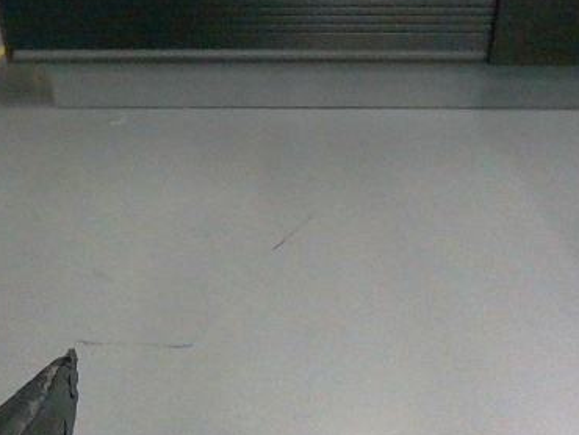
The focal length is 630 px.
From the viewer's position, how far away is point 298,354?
3.051ft

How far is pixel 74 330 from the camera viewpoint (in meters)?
0.97

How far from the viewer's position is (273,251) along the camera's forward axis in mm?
1167

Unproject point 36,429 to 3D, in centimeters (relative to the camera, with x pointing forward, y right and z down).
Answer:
(8.2, -3.4, 2.8)

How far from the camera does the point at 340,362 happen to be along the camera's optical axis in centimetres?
91.8

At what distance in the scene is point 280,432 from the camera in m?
0.80

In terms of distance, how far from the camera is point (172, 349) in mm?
932

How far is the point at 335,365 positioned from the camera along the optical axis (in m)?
0.91

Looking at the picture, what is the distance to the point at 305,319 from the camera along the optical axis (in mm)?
999

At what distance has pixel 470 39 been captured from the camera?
5.462ft
